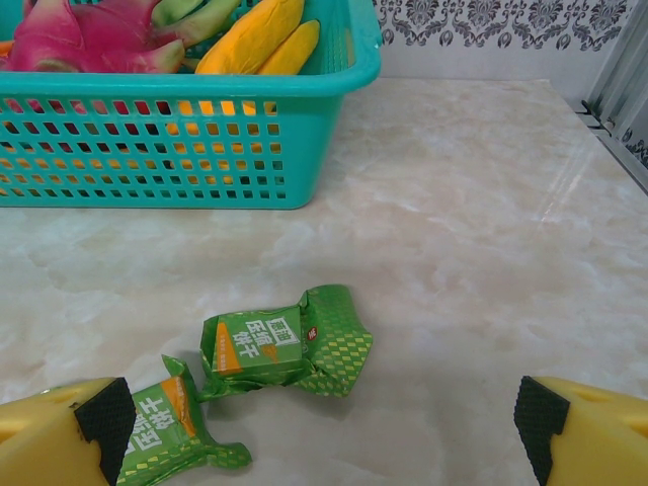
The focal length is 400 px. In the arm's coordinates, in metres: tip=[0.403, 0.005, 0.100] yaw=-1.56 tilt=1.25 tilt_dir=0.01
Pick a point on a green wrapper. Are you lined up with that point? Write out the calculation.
Green wrapper: pixel (311, 344)
Going straight down, the gripper lands: below the image
Gap right in the image ≈ -0.006 m
Gap up in the image ≈ 0.059 m
Image right, in the arm's axes = (cos(yaw), sin(yaw)) = (cos(-1.56), sin(-1.56)) = (0.011, -1.000)
Image up, in the arm's axes = (-sin(yaw), cos(yaw)) = (1.000, 0.011)
Move = gap right * image right + gap up * image up = -0.006 * (0.011, -1.000) + 0.059 * (1.000, 0.011) = (0.059, 0.007) m
New position = tip + move = (0.403, 0.005) + (0.059, 0.007) = (0.462, 0.012) m
Distance to move = sqrt(0.059^2 + 0.007^2) = 0.059 m
Lined up (within 0.02 m)? 0.059 >= 0.02, so no
